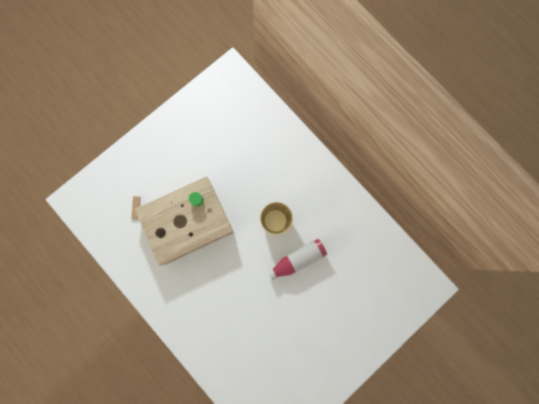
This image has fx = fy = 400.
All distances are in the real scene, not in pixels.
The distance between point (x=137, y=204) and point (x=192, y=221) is 17.8 cm.
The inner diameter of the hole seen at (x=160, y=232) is 2.7 cm.
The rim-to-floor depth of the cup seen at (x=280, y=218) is 7.2 cm.
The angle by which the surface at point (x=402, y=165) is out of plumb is 0°.
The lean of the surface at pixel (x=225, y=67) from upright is 90°.
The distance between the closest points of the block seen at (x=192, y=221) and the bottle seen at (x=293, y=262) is 13.3 cm.
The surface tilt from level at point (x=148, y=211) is 0°.
